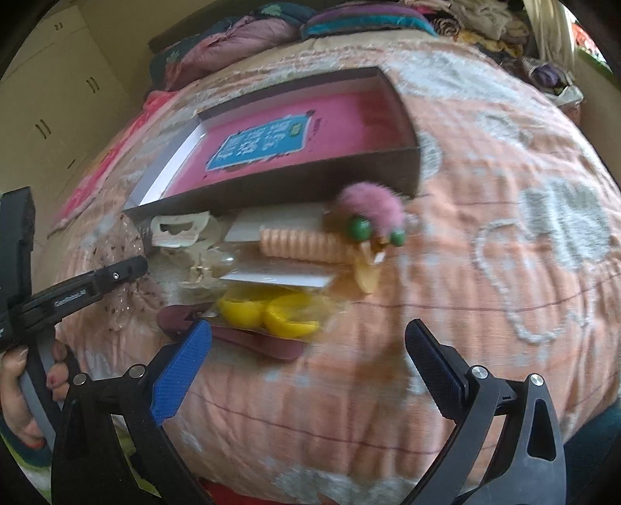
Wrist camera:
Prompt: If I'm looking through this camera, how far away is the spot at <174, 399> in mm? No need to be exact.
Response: The scene depth at the spot at <174, 399> is 67 mm.

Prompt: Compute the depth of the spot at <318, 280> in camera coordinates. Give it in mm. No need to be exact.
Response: The spot at <318, 280> sits 126 mm from the camera.

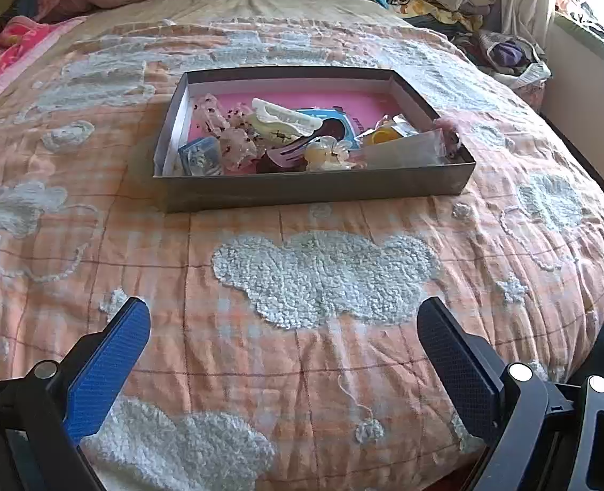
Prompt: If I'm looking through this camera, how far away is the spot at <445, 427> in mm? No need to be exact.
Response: The scene depth at the spot at <445, 427> is 201 mm.

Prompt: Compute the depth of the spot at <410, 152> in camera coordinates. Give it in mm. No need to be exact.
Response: The spot at <410, 152> sits 277 mm from the camera.

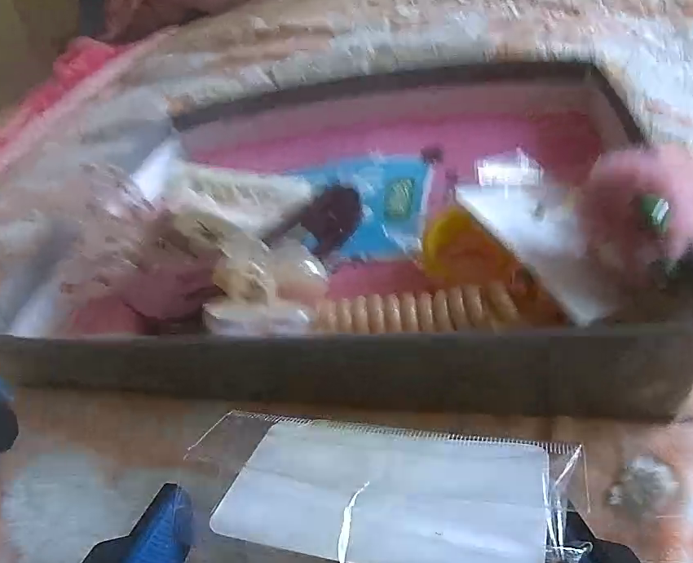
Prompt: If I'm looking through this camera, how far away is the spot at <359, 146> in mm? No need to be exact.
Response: The scene depth at the spot at <359, 146> is 293 mm.

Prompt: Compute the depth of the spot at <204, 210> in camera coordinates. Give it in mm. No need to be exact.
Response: The spot at <204, 210> sits 216 mm from the camera.

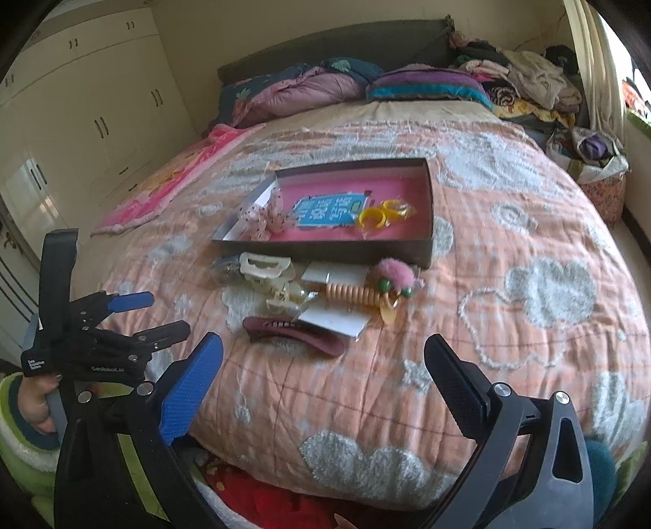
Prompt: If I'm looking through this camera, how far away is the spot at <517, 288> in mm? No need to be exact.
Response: The scene depth at the spot at <517, 288> is 207 mm.

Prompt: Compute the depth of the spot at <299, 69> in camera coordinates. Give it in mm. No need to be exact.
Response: The spot at <299, 69> sits 1162 mm from the camera.

